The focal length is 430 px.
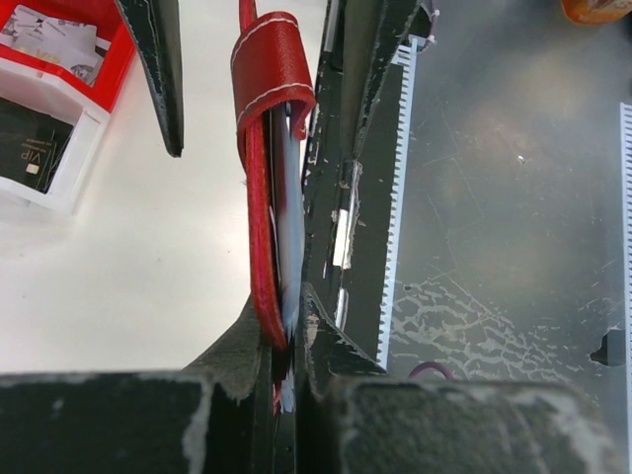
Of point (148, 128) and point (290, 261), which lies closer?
point (290, 261)

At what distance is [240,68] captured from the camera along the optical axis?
9.3 cm

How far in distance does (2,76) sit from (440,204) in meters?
0.51

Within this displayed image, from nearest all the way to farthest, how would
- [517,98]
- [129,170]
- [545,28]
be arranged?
[129,170] < [517,98] < [545,28]

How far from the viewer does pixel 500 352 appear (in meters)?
0.54

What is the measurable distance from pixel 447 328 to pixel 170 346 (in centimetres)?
32.5

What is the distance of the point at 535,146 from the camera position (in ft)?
2.02

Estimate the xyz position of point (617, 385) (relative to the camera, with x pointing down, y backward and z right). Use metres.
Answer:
(0.193, -0.573, 0.391)

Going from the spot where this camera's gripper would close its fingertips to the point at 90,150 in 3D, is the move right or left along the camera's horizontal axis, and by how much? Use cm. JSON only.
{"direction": "left", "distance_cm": 22.6}

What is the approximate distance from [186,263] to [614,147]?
63.6 cm

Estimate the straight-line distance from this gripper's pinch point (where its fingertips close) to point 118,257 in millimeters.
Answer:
361

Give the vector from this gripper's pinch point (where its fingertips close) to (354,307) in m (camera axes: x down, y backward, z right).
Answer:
(0.063, -0.353, 0.054)

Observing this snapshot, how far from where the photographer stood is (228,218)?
1.595ft

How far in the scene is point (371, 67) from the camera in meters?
0.14

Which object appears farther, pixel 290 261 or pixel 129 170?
pixel 129 170

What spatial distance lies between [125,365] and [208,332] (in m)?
0.09

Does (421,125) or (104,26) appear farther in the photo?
(421,125)

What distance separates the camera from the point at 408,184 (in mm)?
553

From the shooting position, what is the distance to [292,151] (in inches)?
3.82

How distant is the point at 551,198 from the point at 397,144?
234 millimetres

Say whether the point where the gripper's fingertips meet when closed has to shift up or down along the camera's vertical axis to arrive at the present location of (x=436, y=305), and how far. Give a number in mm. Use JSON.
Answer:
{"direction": "down", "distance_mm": 65}

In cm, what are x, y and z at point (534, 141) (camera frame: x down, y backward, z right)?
(-13.5, -61.9, 30.7)

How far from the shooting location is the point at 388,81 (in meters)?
0.57

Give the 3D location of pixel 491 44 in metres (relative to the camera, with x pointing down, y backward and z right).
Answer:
(-0.280, -0.634, 0.254)

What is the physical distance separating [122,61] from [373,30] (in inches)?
16.18

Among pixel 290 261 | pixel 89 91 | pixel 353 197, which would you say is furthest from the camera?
pixel 353 197

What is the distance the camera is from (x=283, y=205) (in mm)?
94
